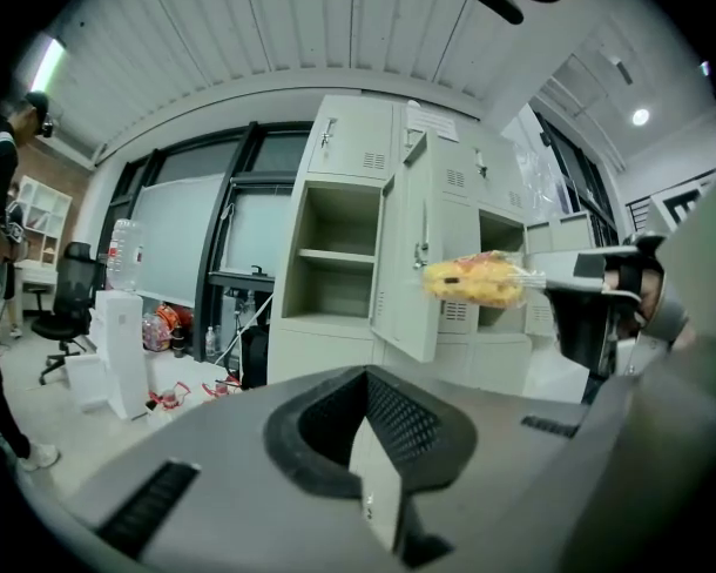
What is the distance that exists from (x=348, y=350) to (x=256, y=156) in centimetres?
194.2

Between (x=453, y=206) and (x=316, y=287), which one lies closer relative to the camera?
(x=453, y=206)

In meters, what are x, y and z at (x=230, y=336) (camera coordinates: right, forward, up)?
(-1.081, 1.302, -0.430)

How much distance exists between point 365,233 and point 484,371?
0.777 meters

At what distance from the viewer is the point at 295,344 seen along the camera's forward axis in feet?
1.484

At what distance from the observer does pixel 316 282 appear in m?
0.871

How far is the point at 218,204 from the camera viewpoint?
43.98 inches

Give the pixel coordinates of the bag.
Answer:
[478,281]

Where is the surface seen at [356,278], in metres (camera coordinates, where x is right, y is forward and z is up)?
(-0.009, 0.877, 0.038)

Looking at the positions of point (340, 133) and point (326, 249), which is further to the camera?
point (326, 249)

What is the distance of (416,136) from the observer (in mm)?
507

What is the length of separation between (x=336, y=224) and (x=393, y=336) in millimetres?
701

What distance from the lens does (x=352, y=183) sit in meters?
0.485

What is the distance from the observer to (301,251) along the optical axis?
0.522 m

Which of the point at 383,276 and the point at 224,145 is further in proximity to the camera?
the point at 224,145

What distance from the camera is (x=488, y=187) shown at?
0.508 m

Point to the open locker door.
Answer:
[405, 264]

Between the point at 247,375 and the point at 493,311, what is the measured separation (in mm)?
1291

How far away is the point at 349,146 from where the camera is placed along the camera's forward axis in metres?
0.492
